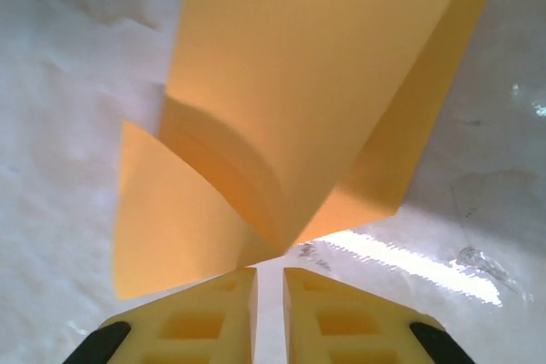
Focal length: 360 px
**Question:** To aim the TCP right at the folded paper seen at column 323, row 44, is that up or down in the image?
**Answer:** up

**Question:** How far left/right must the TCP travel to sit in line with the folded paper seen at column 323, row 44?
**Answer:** right 1.6 cm

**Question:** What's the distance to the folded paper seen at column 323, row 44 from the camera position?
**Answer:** about 11.0 cm

